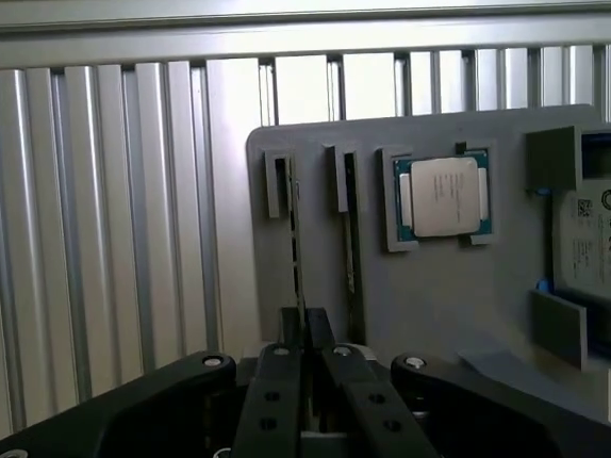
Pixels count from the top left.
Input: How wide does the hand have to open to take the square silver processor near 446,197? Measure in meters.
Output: roughly 0.041 m
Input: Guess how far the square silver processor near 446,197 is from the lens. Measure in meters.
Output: roughly 0.226 m
